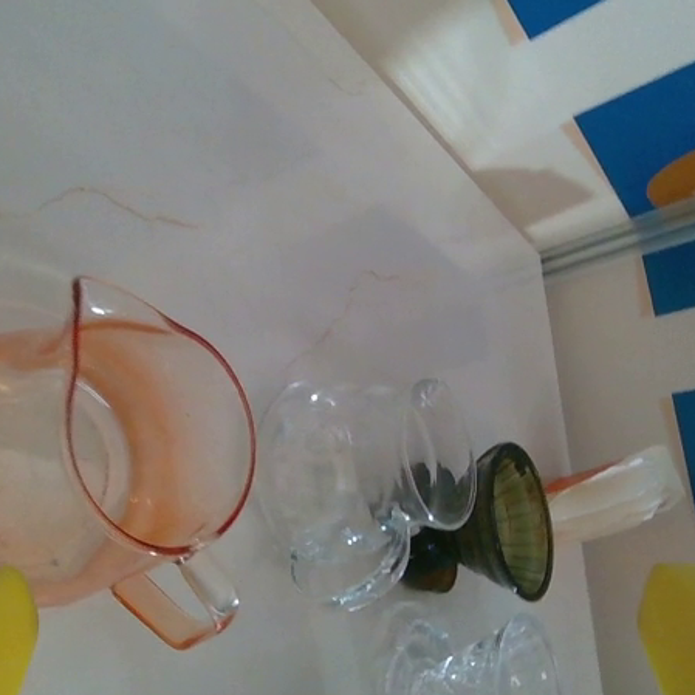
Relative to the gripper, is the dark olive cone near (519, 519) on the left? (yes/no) No.
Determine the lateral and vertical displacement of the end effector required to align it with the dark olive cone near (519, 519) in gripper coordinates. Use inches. Shift 5.5 inches right and 8.8 inches down.
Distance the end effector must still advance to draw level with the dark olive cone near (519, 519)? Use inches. Close to 11.5 inches.
